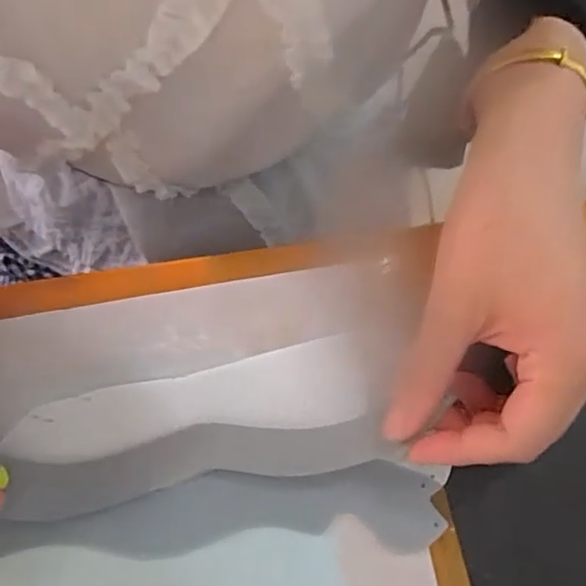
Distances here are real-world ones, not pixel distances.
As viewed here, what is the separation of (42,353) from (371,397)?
15.2cm

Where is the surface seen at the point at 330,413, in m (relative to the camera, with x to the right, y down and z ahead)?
(0.016, 0.054, 0.255)

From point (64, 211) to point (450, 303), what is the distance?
0.281 meters

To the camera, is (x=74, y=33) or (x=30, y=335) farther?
(x=30, y=335)

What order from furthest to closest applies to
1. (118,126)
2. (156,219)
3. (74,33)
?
(156,219)
(118,126)
(74,33)

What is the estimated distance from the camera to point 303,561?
9.61 inches

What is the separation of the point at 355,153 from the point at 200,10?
0.198 metres

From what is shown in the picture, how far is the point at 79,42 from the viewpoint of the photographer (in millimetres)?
232

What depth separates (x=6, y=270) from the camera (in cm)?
47.5

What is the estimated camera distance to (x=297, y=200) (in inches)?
16.19

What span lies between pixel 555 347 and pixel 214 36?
0.559 feet

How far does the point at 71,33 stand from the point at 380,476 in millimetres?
222

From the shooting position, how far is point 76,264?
43.3 centimetres

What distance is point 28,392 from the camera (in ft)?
0.854

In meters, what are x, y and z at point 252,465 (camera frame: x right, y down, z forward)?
(-0.018, 0.075, 0.247)

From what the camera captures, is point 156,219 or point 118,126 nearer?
point 118,126

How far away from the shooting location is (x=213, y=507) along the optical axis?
24.5 cm

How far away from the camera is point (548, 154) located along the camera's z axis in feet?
0.755

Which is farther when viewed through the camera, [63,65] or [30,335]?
[30,335]

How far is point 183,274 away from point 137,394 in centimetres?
6.4

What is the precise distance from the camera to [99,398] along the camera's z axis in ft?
0.849

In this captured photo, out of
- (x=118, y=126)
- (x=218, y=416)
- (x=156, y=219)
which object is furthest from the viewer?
(x=156, y=219)

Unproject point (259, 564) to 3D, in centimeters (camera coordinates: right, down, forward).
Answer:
(-1.4, 11.6, 24.3)
